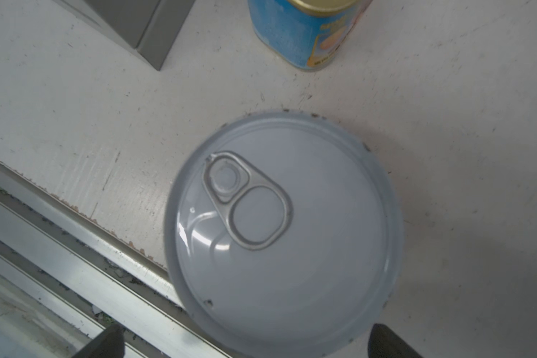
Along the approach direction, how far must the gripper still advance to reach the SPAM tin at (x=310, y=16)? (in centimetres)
It's 4.1 centimetres.
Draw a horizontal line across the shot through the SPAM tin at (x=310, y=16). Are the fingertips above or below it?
In the shot, the fingertips are below the SPAM tin at (x=310, y=16).
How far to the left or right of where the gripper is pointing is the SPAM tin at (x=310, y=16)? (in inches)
1.0 inches right or so.
